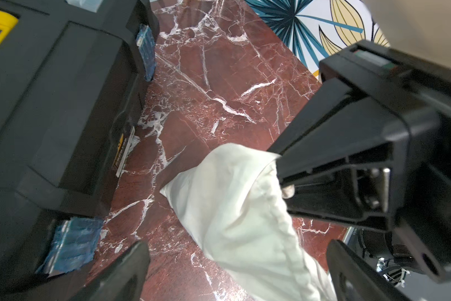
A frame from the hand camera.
Input: Before approaching the black toolbox at <58, 87>, how far must I move horizontally and vertically to be lined up?
Output: 16.8cm to the left, 5.1cm up
Input: Would the gripper still be short of the black toolbox at <58, 87> after advancing 30cm in the direction it points?
Output: Nope
